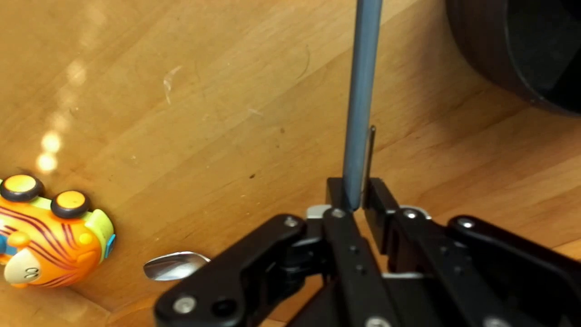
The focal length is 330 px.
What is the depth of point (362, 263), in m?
0.09
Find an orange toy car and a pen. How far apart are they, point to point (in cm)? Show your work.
Orange toy car: pixel (50, 240), depth ≈ 28.4 cm
Pen: pixel (362, 81), depth ≈ 13.8 cm
Gap in the image plane ≈ 25.6 cm
Depth gap = 28.4 - 13.8 = 14.6 cm
Distance = √(gap in the image plane² + depth gap²) = √(25.6² + 14.6²) = 29.5 cm
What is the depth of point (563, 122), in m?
0.25
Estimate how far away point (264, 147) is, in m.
0.28
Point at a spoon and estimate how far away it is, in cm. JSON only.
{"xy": [176, 265], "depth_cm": 35.4}
